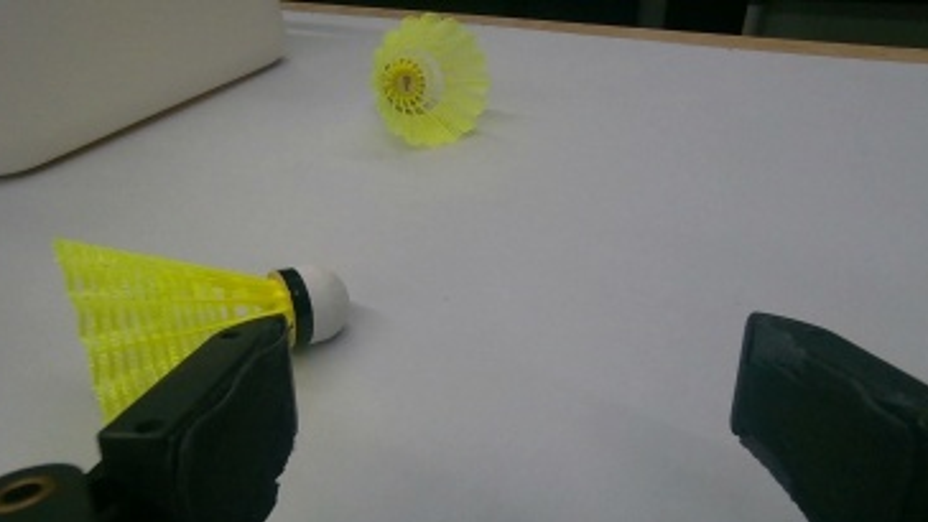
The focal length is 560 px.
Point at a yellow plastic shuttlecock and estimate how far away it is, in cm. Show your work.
Pixel: (432, 72)
Opposite edges: (373, 78), (488, 78)
Size in pixels = 488 - 373 = 115 px
Real size ≈ 6.2 cm
Distance from the camera = focal length * real size / size in pixels = 560 * 6.2 / 115 = 30.2 cm
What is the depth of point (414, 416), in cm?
16.6
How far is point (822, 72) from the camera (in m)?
0.347
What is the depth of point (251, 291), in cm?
16.8
